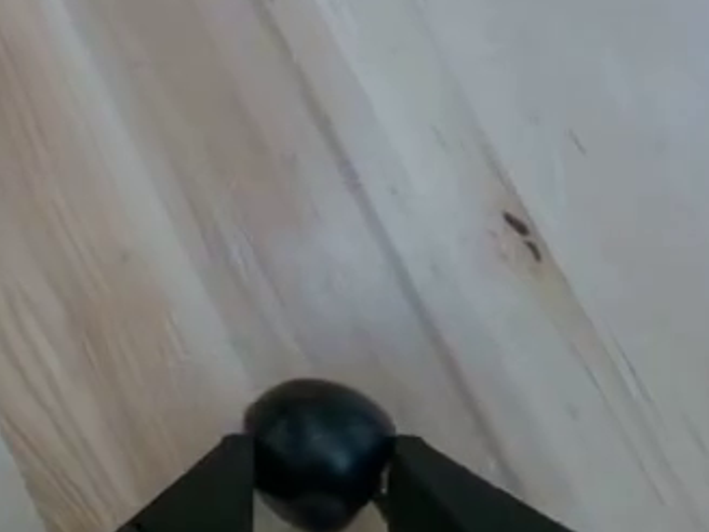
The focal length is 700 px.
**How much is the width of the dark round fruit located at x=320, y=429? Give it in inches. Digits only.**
0.9

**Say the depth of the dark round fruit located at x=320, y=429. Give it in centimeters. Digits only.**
10.4

